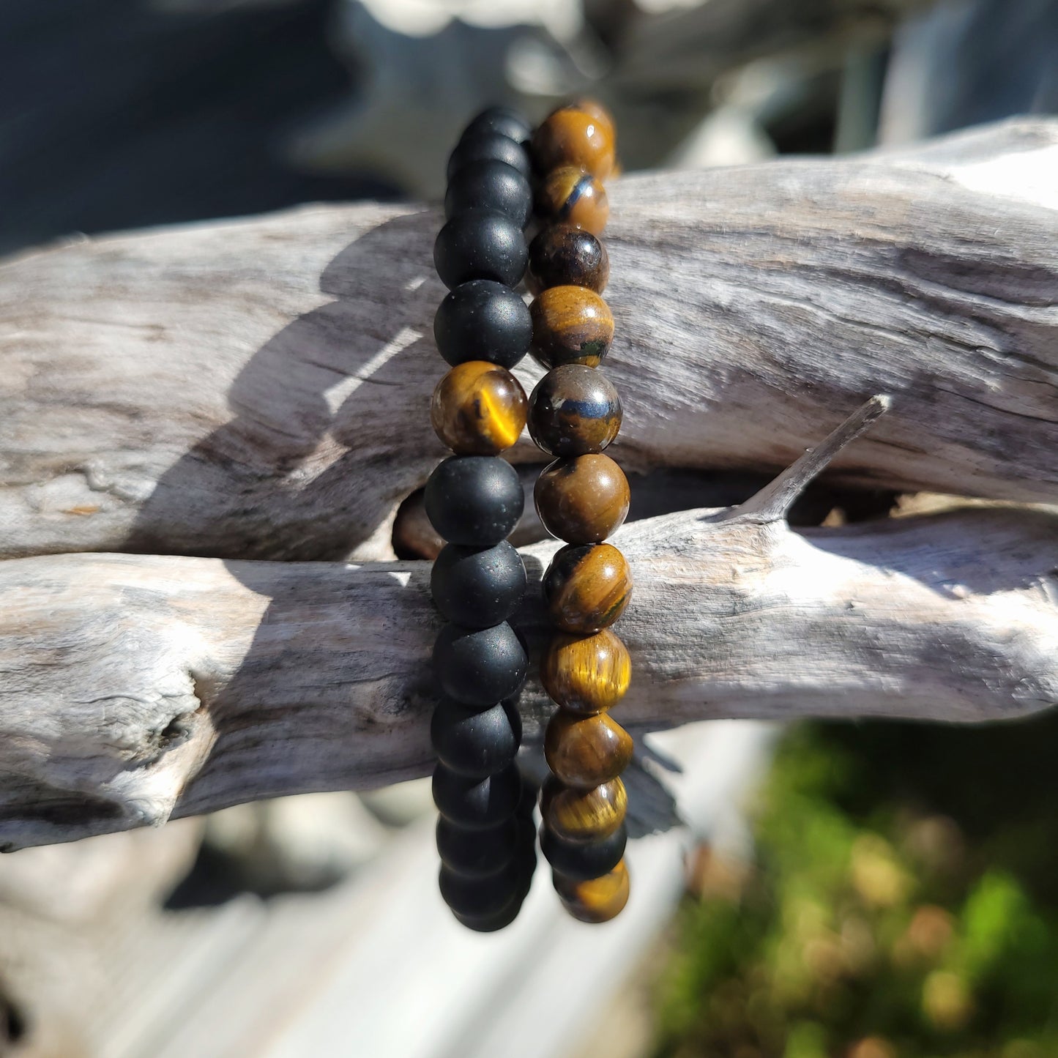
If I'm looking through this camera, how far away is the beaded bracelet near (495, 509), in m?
Roughly 0.120 m from the viewpoint.
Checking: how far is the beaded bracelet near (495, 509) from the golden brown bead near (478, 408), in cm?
~0.8 cm
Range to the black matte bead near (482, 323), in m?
I'd say 0.122 m.
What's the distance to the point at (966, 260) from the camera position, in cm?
Roughly 12.9 cm from the viewpoint.
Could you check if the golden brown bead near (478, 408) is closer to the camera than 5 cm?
No
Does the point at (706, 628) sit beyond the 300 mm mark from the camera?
No
